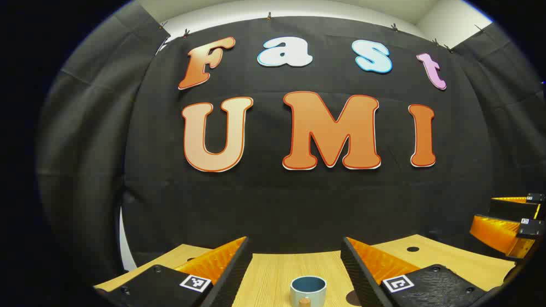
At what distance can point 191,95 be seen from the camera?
2.333 ft

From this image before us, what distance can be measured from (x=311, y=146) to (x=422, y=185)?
0.57 meters

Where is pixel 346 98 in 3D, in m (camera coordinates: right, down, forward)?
(0.288, -0.258, 0.634)

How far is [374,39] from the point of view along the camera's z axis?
632 millimetres

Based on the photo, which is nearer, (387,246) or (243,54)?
(387,246)

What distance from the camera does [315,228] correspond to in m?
0.62

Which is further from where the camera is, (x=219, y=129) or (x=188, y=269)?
(x=219, y=129)

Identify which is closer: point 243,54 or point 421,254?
point 421,254

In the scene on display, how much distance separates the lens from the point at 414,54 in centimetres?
59.8

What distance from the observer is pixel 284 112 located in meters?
0.66

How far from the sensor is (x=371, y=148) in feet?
2.01

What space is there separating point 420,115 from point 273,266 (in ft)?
3.16

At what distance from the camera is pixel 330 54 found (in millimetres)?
653

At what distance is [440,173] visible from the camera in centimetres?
55.9

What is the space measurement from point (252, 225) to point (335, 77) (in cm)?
77.8

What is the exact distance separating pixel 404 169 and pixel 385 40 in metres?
0.81

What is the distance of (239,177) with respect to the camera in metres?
0.66

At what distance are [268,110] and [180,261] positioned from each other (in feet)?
2.44

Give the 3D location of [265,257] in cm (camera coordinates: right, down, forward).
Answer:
(-4.6, 46.1, 57.8)

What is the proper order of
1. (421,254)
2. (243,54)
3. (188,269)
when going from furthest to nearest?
(243,54), (421,254), (188,269)

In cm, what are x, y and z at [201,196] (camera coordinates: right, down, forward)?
(-30.8, 19.8, 68.0)

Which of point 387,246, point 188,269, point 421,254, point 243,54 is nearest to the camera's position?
point 188,269

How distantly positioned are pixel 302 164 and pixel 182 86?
707 millimetres
